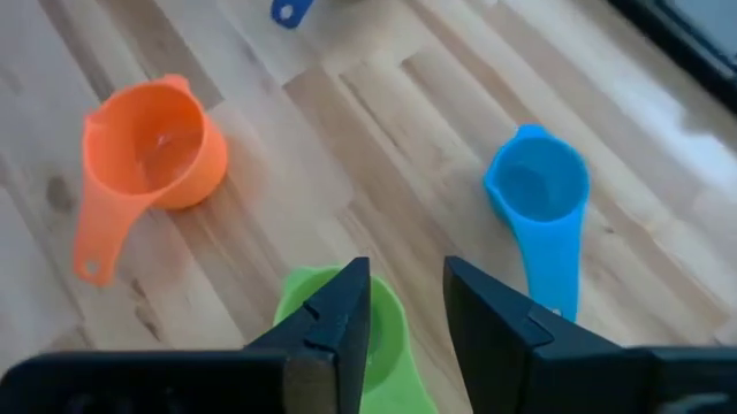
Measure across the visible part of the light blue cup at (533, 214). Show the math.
Physical span ~ 11.4 cm
Opposite edges: (527, 287), (541, 126)
Span in the image = sqrt((541 - 527)**2 + (287 - 126)**2) = 162 px
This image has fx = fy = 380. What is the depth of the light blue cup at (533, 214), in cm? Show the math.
Depth = focal length * physical span / span in the image = 380 * 11.4 / 162 = 26.7 cm
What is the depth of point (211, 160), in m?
0.258
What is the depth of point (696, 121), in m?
0.298
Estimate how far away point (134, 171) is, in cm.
29.1
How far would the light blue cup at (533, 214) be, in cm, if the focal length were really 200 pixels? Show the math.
Depth = focal length * physical span / span in the image = 200 * 11.4 / 162 = 14.1 cm
